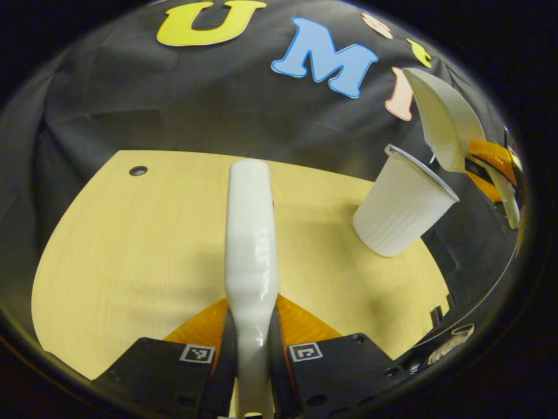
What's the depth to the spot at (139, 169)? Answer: 373 mm
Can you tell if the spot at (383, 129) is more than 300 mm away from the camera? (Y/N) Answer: Y
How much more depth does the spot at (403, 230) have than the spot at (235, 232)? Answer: 228 mm
